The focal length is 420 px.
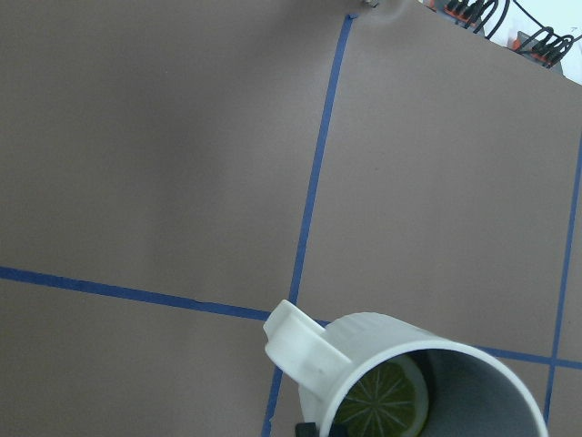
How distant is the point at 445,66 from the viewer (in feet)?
1.744

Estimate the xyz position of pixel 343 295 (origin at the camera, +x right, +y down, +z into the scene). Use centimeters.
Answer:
(5.8, 8.3, 47.1)

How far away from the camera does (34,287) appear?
0.369m

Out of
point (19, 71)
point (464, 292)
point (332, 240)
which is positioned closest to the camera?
point (19, 71)

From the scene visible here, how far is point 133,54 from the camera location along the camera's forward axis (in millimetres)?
406

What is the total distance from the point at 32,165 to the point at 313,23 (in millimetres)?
321

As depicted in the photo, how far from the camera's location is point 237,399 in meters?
0.426

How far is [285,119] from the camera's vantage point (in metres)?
0.456

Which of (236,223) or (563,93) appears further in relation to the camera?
(563,93)

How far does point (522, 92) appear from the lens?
1.884 ft

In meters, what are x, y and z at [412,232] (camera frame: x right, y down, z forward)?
(0.144, 0.014, 0.505)

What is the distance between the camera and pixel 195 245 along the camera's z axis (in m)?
0.418

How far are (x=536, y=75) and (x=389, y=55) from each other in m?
0.237

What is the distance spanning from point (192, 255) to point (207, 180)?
0.249 ft

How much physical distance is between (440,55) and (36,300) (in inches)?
20.47

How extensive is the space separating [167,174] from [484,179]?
0.393 meters

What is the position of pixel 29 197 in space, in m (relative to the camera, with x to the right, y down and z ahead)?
(-0.231, -0.021, 0.372)

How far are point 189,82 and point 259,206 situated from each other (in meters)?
0.142

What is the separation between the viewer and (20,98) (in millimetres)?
372

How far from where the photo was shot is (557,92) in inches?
23.54

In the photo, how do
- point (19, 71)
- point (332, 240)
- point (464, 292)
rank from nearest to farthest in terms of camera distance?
point (19, 71) → point (332, 240) → point (464, 292)

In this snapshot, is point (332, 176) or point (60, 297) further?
point (332, 176)

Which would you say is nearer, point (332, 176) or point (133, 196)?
point (133, 196)
